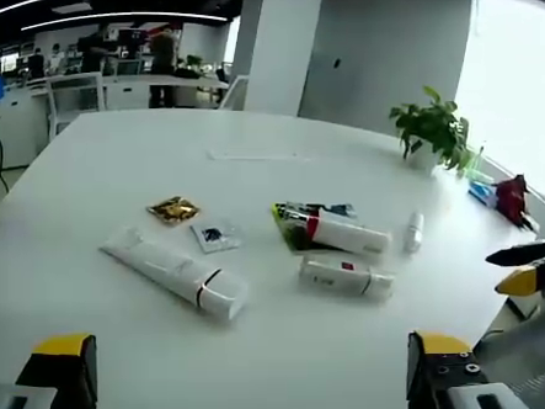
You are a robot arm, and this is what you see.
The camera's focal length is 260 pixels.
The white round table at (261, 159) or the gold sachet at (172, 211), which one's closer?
The closer one is the gold sachet.
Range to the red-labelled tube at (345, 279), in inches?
The depth is 11in.
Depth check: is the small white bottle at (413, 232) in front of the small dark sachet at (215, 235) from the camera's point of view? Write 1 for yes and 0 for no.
0
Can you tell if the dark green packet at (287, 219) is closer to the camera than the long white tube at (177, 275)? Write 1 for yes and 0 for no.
0
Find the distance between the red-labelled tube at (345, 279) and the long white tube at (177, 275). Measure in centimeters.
19cm
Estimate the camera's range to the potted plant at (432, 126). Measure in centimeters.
Roughly 86cm from the viewpoint.
